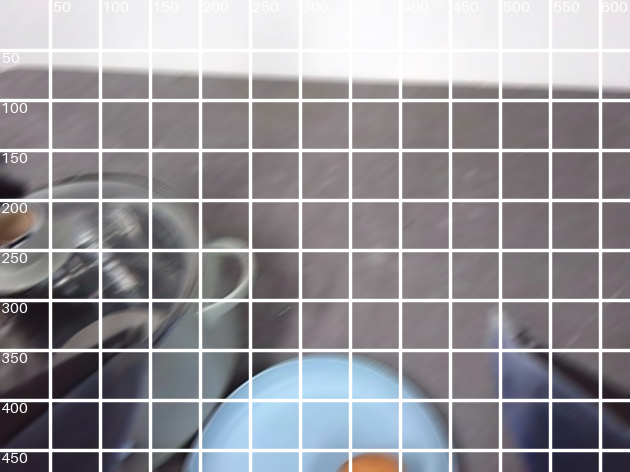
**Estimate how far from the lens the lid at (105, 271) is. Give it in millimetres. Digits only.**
525

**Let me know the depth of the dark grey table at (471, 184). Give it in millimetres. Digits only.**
626

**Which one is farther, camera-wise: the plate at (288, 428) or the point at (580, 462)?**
plate at (288, 428)

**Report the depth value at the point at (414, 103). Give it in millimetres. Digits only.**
757

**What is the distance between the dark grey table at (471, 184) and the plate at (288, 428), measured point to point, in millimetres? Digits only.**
342

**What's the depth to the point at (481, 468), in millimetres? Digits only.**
416

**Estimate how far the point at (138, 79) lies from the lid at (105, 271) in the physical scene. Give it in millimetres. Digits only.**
485

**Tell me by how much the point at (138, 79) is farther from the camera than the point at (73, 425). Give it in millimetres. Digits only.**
807

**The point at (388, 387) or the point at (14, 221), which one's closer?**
point at (14, 221)

